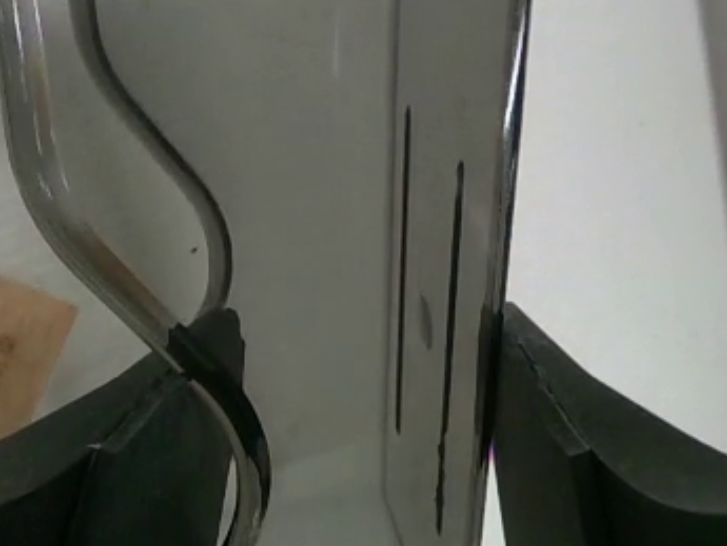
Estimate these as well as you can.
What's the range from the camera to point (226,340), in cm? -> 13
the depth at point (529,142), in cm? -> 33
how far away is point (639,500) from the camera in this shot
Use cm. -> 6
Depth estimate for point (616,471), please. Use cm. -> 7
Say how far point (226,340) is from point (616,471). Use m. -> 0.07
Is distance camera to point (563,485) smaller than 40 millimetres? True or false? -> false
